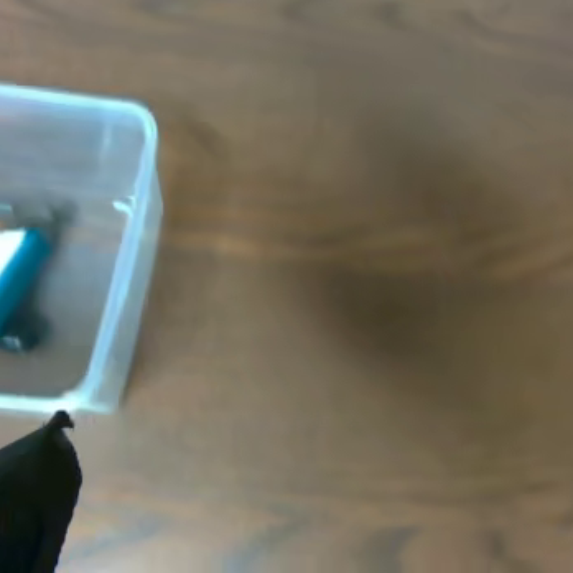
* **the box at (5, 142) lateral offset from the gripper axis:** Left 0.21 metres.
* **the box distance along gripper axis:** 0.28 metres.
